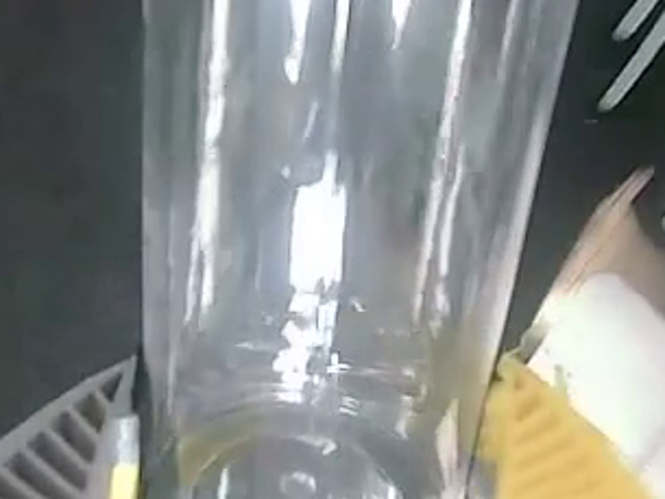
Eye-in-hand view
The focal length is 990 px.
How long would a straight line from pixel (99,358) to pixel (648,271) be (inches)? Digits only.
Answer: 4.8
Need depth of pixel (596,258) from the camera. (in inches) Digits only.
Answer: 8.7
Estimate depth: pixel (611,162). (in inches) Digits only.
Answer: 8.4
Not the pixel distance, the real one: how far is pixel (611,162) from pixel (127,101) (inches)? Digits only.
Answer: 4.0
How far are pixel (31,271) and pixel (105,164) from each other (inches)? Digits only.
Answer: 1.1
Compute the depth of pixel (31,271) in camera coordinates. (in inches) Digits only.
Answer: 8.0
